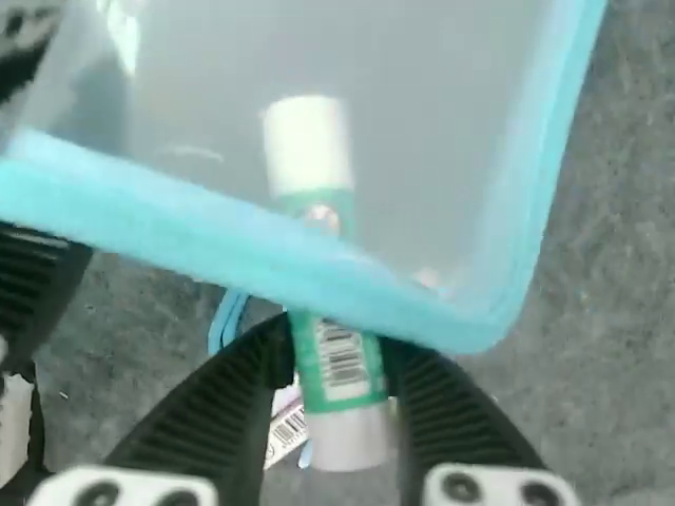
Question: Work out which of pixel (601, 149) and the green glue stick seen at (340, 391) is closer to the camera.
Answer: Closer: the green glue stick seen at (340, 391)

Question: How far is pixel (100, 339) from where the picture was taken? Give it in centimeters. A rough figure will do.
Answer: Its depth is about 22 centimeters.

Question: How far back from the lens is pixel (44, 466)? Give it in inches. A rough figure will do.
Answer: About 9 inches from the camera.

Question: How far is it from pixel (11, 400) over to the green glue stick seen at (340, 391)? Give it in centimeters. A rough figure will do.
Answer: Best guess: 20 centimeters.

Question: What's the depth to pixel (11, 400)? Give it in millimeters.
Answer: About 222 millimeters.

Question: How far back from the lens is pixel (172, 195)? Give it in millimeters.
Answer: Its depth is about 97 millimeters.

